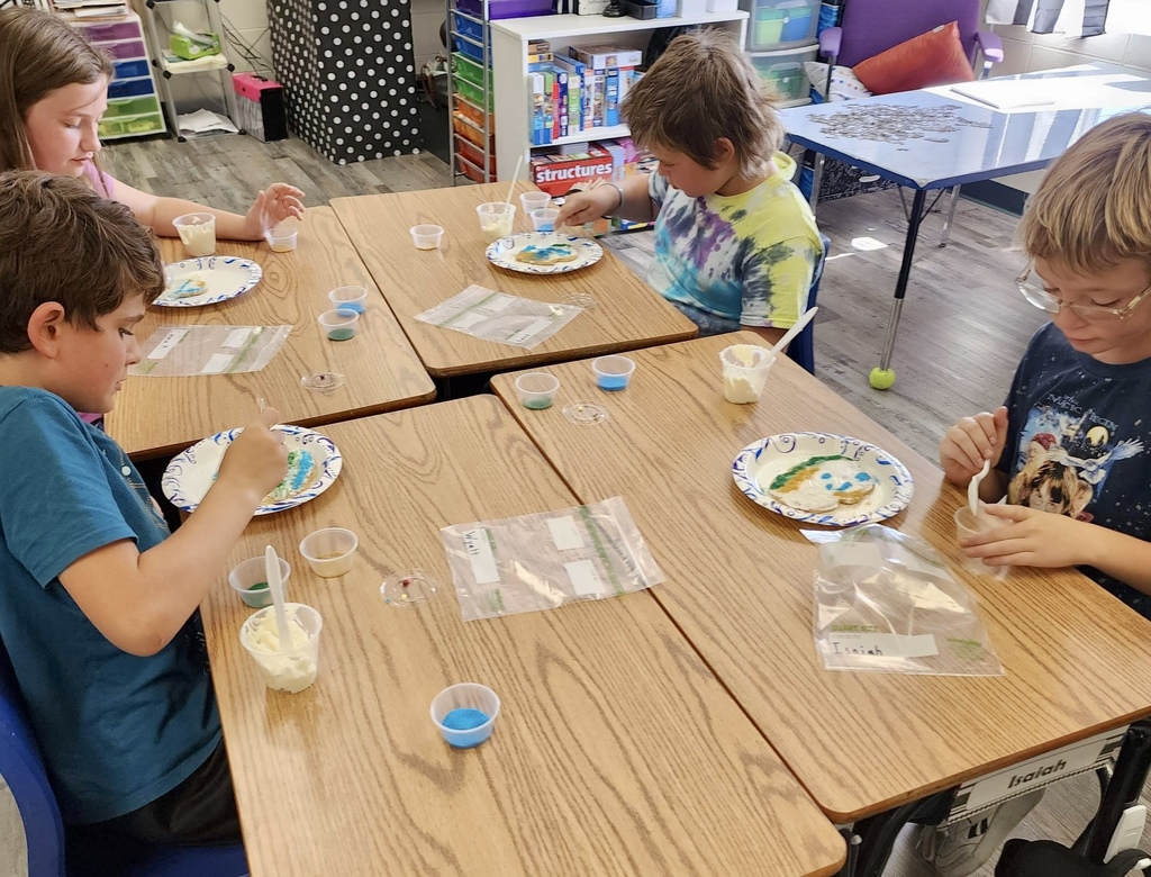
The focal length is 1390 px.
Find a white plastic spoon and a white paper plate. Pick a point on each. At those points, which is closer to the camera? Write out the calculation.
White plastic spoon: pixel (277, 594), depth: about 123.8 cm
White paper plate: pixel (823, 444), depth: about 159.8 cm
Compare the depths: 123.8 < 159.8
Closer to the camera: white plastic spoon
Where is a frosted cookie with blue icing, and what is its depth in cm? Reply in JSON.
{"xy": [822, 484], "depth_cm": 154.6}
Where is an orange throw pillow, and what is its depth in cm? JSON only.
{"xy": [917, 63], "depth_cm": 383.6}
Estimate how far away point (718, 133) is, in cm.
190.5
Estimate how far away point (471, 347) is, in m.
1.818
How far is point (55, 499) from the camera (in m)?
1.241
